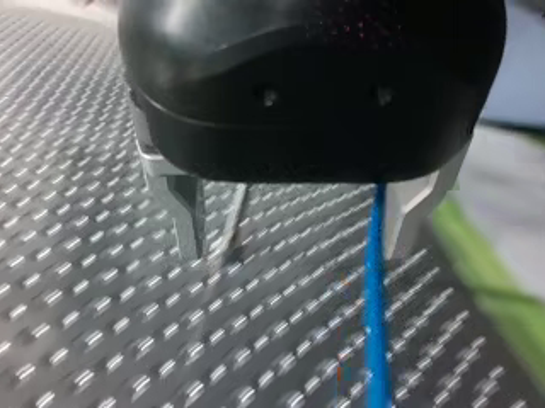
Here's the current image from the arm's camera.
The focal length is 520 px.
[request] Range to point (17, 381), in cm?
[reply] It's about 17.3 cm away.
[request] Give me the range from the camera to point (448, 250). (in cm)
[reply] It's 35.5 cm away.
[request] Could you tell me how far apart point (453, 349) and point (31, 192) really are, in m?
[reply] That's roughly 0.233 m.
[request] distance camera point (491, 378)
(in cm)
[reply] That's 24.9 cm.
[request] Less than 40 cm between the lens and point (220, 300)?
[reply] yes
